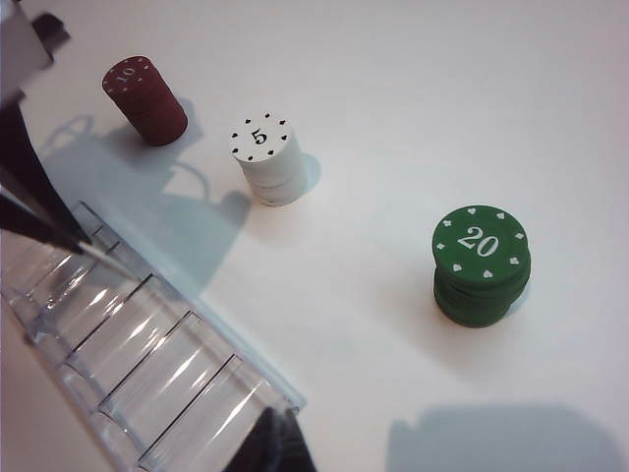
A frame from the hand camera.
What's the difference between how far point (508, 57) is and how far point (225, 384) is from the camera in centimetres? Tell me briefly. Around 7.3 centimeters deeper.
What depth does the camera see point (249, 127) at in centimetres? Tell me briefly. About 27.1 centimeters.
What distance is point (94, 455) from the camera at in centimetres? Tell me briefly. 24.3 centimeters from the camera.
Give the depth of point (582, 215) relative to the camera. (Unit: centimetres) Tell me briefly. Somewhere near 25.0 centimeters.
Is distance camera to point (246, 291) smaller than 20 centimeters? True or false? False.
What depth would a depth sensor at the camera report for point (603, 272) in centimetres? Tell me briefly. About 23.2 centimeters from the camera.
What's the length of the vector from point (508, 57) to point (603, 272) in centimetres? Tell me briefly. About 17.1 centimeters, straight-line.
